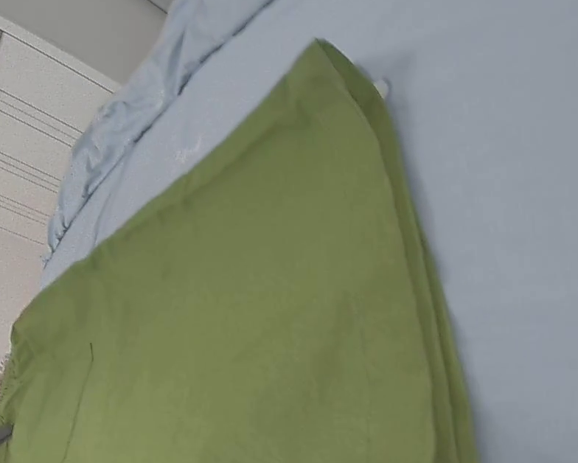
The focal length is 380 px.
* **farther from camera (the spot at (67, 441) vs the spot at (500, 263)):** The spot at (67, 441)
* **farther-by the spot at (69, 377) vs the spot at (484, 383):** 0.216 m
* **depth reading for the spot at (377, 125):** 0.163 m
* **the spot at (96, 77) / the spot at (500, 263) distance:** 1.480 m
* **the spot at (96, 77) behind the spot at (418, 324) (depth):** 1.162 m
